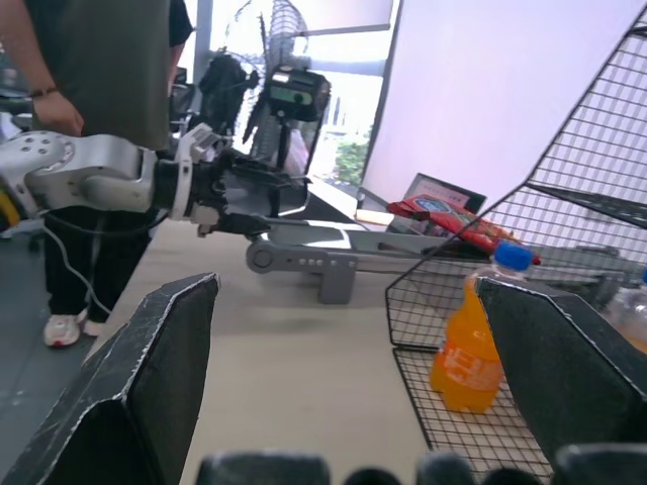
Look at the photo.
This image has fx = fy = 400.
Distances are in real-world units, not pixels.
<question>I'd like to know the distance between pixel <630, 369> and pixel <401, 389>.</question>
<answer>339 millimeters.</answer>
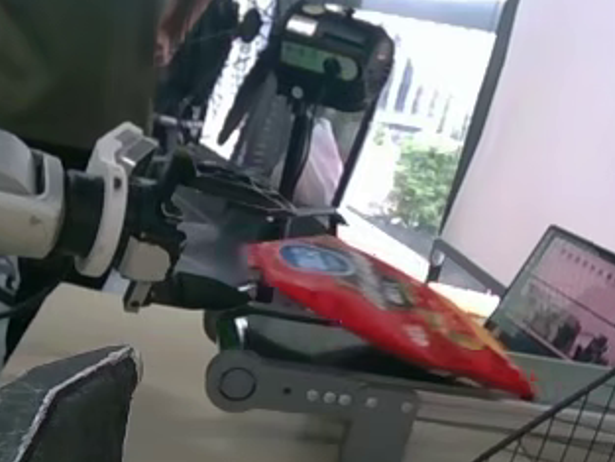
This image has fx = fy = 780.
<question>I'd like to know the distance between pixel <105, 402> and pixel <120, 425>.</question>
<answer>9 millimeters.</answer>
